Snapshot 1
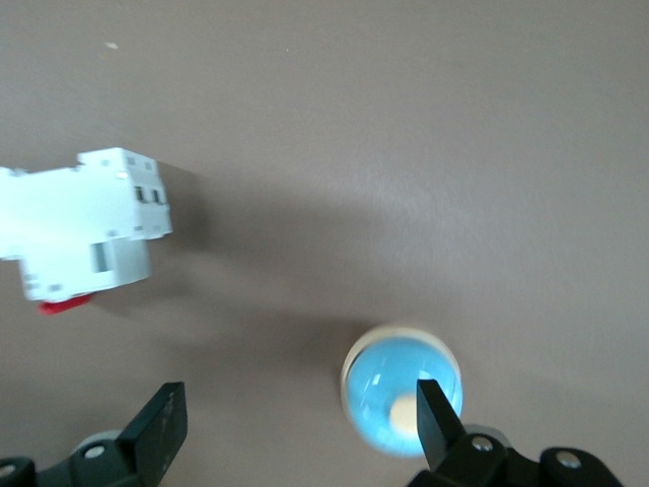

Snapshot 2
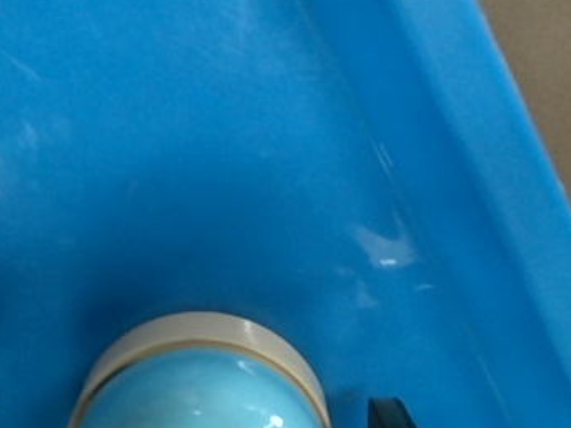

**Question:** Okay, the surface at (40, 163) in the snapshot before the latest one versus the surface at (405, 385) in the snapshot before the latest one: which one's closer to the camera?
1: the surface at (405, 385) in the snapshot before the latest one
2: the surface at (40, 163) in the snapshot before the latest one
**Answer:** 1

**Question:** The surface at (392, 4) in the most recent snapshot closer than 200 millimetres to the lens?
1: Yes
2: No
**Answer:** 1

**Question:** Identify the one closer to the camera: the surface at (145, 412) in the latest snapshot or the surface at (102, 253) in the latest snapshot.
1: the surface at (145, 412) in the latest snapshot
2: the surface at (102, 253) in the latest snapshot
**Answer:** 1

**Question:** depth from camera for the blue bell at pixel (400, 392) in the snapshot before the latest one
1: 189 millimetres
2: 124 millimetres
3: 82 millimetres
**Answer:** 1

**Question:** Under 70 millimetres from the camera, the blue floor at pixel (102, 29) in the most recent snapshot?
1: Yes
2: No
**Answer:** 2

